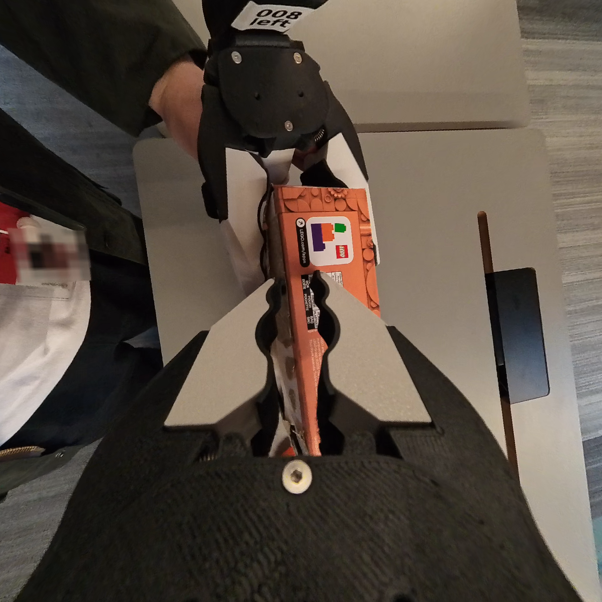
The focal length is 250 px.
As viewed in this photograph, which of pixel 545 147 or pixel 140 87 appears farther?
pixel 545 147

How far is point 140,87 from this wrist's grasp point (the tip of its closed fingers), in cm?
18.0

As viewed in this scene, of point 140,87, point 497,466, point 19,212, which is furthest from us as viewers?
point 19,212

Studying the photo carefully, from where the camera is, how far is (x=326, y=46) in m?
0.472

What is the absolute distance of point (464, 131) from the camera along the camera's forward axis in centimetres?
47.6

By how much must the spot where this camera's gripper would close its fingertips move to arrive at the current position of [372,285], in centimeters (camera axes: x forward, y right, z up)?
(1.2, 4.9, -0.3)

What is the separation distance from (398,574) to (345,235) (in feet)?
0.484

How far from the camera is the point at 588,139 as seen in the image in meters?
1.487

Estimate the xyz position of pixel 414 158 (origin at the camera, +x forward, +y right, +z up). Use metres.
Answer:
(0.459, 0.207, 0.259)

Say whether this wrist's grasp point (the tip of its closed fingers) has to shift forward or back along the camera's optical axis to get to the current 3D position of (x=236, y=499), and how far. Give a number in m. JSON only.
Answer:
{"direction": "back", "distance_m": 0.106}

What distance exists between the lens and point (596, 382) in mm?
1472

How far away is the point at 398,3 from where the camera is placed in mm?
497

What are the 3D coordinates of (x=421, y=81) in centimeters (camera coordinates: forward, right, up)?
(50.2, 23.9, 43.5)

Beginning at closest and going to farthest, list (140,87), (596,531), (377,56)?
(140,87) < (377,56) < (596,531)

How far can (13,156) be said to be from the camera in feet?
0.706

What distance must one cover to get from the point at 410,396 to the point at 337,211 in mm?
122

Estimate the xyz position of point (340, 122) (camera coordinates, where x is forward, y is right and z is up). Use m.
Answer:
(0.179, 0.028, 0.126)

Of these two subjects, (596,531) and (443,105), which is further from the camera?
(596,531)

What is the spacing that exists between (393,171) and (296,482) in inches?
20.06

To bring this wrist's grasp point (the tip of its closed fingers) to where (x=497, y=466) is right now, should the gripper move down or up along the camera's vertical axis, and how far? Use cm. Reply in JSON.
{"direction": "down", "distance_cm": 4.9}

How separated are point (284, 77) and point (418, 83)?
514 mm

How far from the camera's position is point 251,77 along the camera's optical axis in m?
0.146

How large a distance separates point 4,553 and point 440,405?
5.729 feet

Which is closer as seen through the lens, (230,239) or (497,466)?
(497,466)

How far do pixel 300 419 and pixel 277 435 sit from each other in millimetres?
305

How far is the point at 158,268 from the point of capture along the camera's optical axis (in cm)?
38.4

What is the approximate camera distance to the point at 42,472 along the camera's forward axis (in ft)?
1.049
